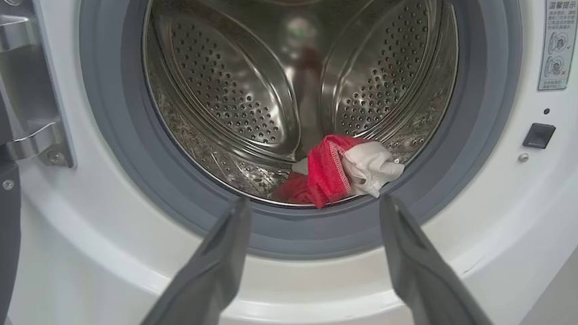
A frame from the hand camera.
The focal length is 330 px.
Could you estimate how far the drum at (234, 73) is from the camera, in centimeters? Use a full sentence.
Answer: From the viewpoint of this photo, the drum at (234, 73) is 63.7 centimeters away.
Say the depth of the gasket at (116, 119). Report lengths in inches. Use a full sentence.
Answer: From the viewpoint of this photo, the gasket at (116, 119) is 10.8 inches away.
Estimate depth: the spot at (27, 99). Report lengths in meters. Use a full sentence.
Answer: The spot at (27, 99) has a depth from the camera of 0.255 meters.
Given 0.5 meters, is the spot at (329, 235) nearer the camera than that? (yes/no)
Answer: yes
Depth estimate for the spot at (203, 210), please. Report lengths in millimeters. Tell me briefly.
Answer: The depth of the spot at (203, 210) is 325 millimeters.
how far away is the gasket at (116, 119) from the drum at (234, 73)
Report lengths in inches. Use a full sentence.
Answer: A straight line from the drum at (234, 73) to the gasket at (116, 119) would be 15.2 inches long.
